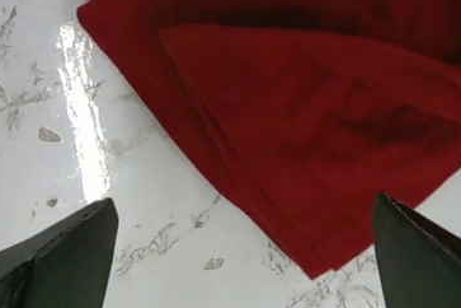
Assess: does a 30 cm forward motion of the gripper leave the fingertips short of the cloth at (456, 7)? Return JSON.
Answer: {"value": false}
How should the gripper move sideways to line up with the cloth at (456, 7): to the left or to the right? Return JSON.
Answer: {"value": "right"}
